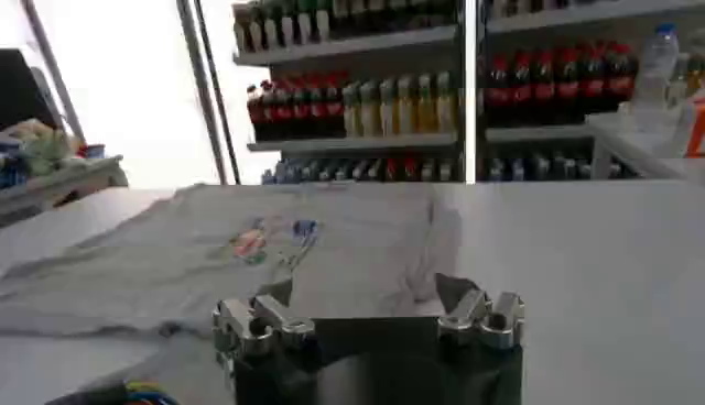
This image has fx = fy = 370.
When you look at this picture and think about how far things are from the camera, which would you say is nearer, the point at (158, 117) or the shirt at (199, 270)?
The shirt at (199, 270).

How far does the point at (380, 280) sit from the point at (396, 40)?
110.9 cm.

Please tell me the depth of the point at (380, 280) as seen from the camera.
40.4 cm.

